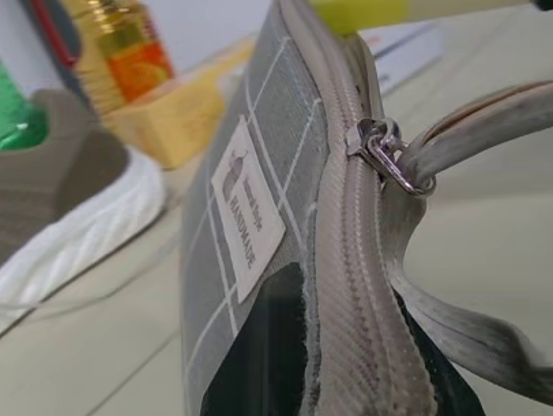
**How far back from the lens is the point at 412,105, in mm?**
About 416 mm

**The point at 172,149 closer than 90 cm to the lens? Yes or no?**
Yes

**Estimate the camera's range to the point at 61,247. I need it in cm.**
About 33.8 cm

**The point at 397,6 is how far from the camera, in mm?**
About 174 mm

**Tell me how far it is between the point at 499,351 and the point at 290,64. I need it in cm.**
About 7.7 cm

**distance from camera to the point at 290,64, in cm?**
About 12.7 cm

